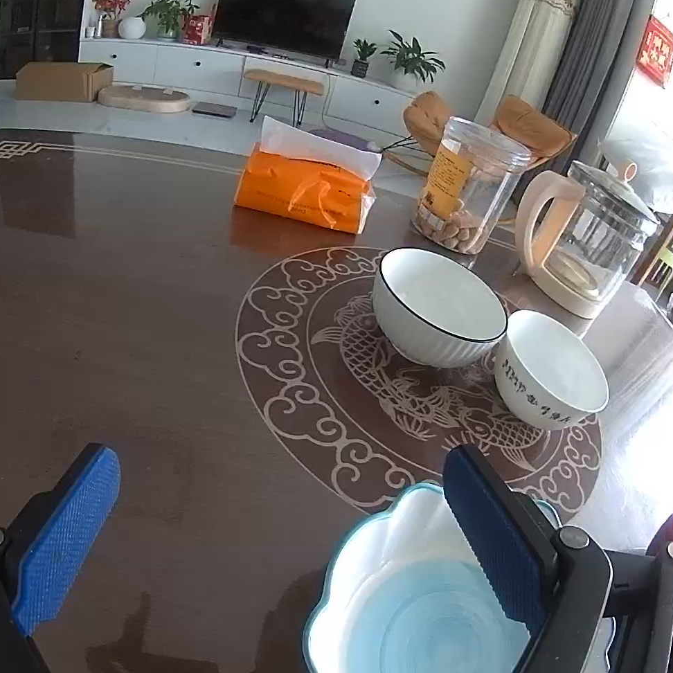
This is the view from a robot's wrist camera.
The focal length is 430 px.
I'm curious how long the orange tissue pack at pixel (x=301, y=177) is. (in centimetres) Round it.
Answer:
15 cm
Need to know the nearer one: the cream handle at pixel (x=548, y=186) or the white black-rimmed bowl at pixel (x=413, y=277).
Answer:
the white black-rimmed bowl
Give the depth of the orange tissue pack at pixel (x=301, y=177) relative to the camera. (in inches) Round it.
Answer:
18 in
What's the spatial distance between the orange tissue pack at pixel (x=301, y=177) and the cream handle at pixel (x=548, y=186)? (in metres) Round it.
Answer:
0.31 m
